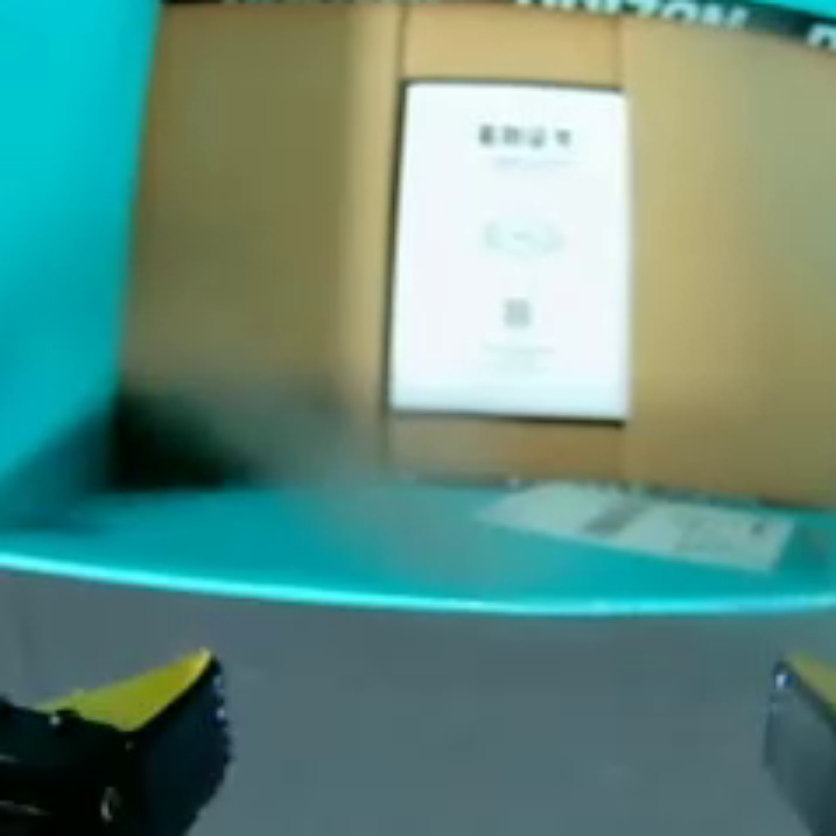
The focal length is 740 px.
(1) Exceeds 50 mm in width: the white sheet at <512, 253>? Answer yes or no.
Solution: Yes.
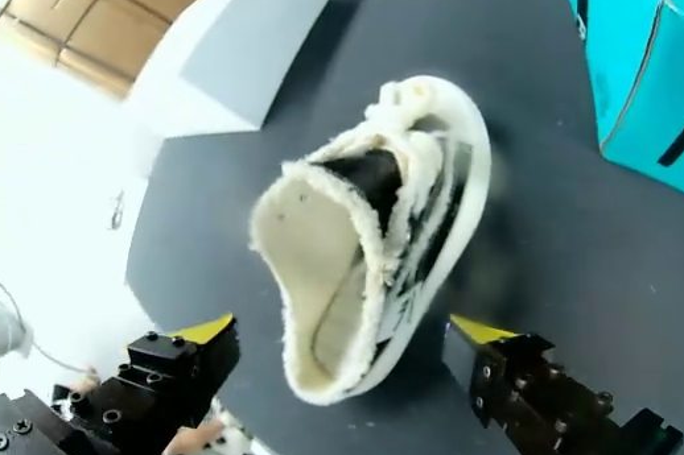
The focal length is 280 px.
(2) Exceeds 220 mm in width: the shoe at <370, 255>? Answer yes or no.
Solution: No.
